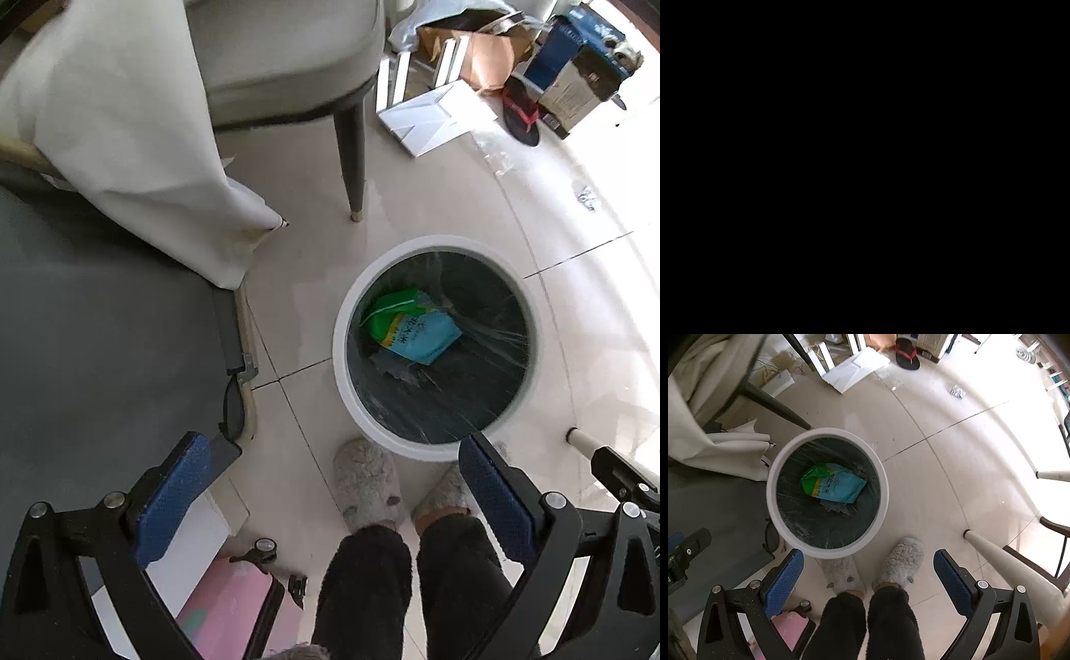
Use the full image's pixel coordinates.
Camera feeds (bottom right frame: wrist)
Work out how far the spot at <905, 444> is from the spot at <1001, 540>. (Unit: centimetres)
43 cm
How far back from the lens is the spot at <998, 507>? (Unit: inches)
14 in
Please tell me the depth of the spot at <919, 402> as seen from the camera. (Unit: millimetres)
346 mm
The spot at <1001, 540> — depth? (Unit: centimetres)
36 cm
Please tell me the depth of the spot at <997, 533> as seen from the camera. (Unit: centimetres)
36 cm
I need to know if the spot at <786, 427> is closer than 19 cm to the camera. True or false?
false
